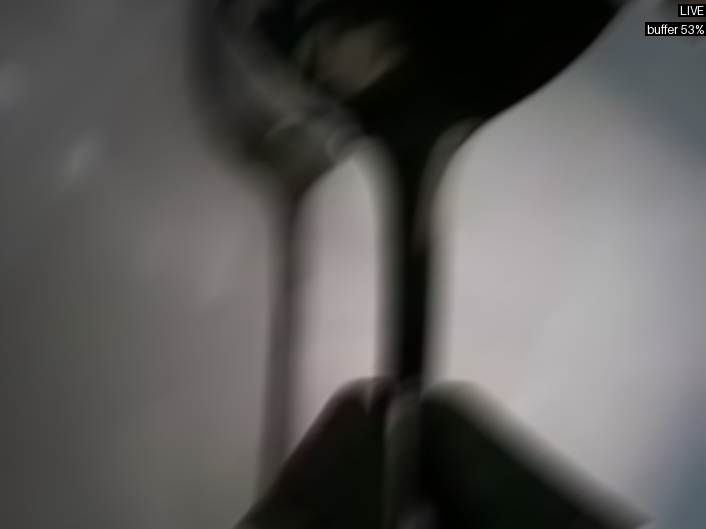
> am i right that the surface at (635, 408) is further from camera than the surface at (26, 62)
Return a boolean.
true
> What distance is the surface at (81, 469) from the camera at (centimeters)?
18.0 centimetres
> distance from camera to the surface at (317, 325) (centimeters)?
19.6 centimetres
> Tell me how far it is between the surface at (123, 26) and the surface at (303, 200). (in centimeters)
5.1 centimetres
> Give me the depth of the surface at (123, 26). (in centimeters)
17.9 centimetres
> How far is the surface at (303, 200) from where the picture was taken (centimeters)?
19.4 centimetres
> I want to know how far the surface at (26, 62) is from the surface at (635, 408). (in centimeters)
16.2 centimetres
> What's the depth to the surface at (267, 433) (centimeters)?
19.4 centimetres
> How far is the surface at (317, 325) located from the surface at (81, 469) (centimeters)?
5.7 centimetres
